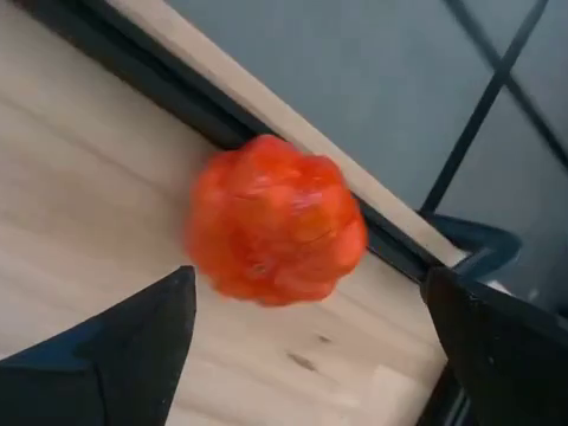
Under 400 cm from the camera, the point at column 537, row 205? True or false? true
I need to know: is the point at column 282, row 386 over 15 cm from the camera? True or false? true
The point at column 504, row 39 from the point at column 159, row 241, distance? approx. 148.4 cm
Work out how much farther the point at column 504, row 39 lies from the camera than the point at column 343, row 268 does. approx. 112.7 cm
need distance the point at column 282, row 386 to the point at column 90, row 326 approx. 20.0 cm
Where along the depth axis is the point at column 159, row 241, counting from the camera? approx. 19.6 cm
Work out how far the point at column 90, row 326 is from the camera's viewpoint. approx. 6.8 cm
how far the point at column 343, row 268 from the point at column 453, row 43 approx. 124.8 cm
